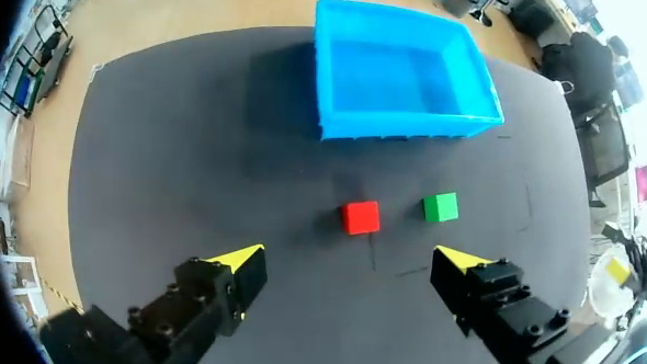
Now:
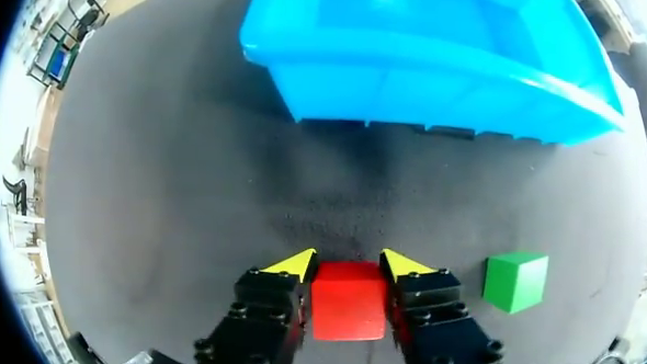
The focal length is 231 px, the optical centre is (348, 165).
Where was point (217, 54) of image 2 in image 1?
[262, 100]
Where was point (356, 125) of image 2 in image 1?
[350, 140]
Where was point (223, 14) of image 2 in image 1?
[256, 70]
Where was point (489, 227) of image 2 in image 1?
[421, 183]
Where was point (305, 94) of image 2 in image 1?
[333, 129]
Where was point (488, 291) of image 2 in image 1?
[427, 215]
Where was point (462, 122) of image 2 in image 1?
[400, 133]
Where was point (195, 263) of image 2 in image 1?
[271, 222]
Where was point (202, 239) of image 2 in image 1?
[275, 206]
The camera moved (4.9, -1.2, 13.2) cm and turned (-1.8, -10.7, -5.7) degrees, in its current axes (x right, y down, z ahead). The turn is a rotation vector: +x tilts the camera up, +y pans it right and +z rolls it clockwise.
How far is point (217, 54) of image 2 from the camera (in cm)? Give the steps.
Same point in image 1: (262, 100)
Lens distortion: too large to triangulate
Estimated depth ≈ 13.2 cm
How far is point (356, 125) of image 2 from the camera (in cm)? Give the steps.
Same point in image 1: (350, 140)
Lens distortion: small
Without the rotation = (350, 140) rotated by (1.8, 10.7, 5.7) degrees = (397, 135)
Shift in x = 397 − 356 = 41 px
Pixels from centre = 397 − 348 = 49 px
Depth = (focal length × move right − pixels from centre × move ahead) ÷ shift = (231 × 4.9 − 49 × 13.2) ÷ 41 = (1131.9 − 646.8) ÷ 41 = 485.1 ÷ 41 = 11.8 cm
